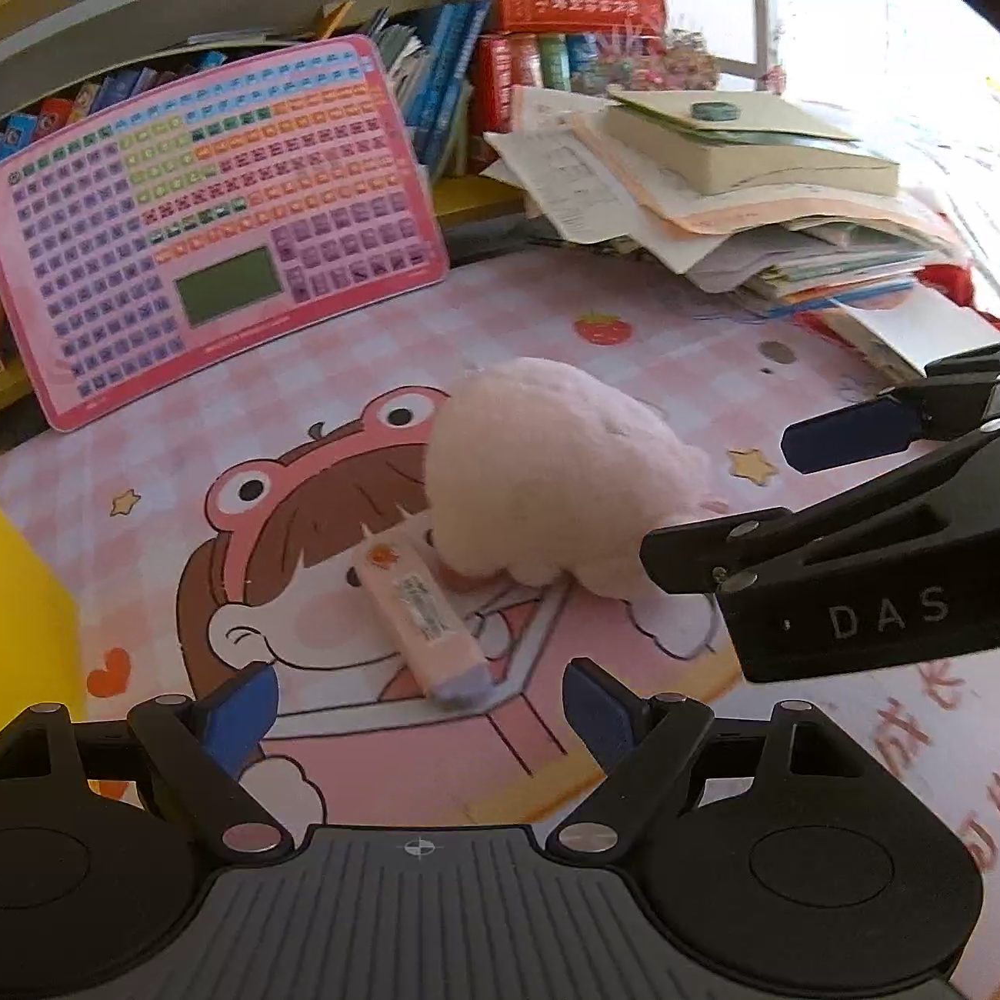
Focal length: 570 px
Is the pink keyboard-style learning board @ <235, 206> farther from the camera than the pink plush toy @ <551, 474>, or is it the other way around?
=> That's the pink keyboard-style learning board.
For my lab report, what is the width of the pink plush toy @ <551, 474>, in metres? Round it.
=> I'd estimate 0.10m.
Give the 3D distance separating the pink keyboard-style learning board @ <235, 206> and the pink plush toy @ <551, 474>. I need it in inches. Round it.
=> My estimate is 12in.
